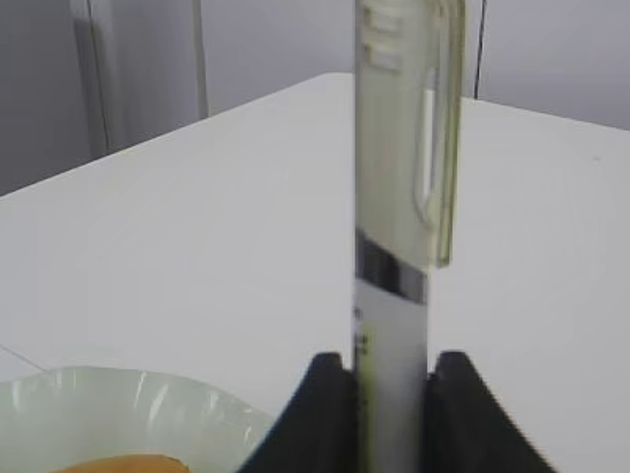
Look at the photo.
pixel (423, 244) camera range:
11 centimeters
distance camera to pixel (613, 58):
89 centimeters
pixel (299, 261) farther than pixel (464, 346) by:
10 centimeters
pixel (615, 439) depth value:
41 centimeters
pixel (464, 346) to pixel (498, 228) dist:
18 centimeters
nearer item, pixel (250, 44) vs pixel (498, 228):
Pixel (498, 228)
